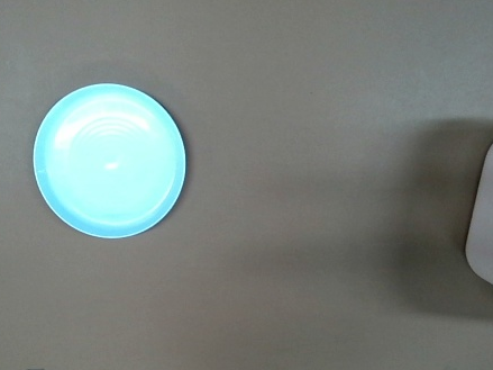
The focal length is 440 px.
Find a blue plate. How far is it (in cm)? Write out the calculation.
Pixel: (110, 156)
Edges: (109, 84), (109, 237)
Size in pixels = 237 − 84 = 153 px
True size ≈ 18.6 cm
Depth = focal length × true size / size in pixels = 440 × 18.6 / 153 = 53.5 cm
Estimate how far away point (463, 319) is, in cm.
58.1
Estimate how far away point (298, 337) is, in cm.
58.8
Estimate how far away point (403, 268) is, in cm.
56.9
